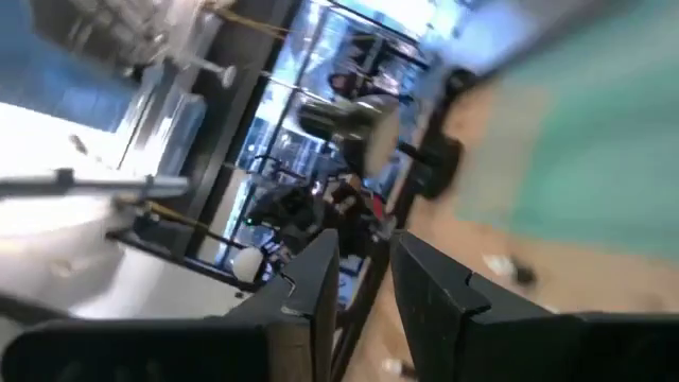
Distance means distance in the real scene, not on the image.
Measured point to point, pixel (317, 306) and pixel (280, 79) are 3.69 m apart.
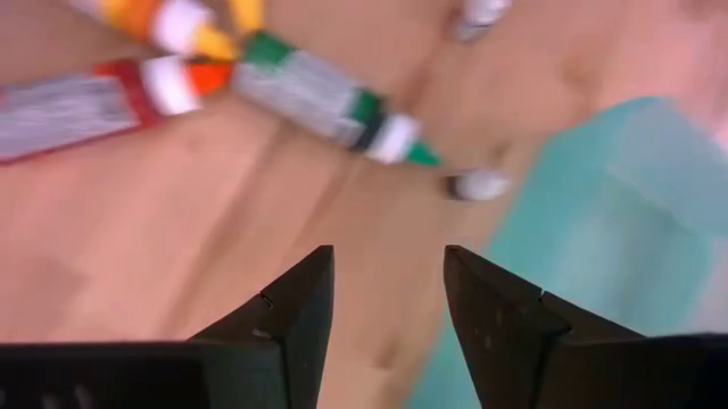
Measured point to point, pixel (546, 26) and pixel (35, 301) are 0.34 m apart.
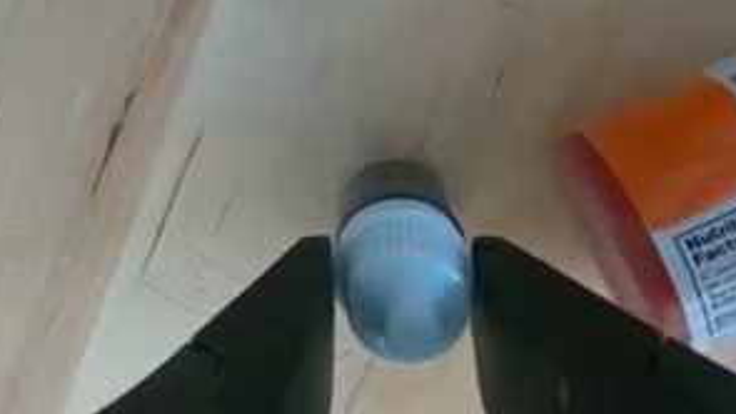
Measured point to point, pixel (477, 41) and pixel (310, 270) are 0.05 m apart.
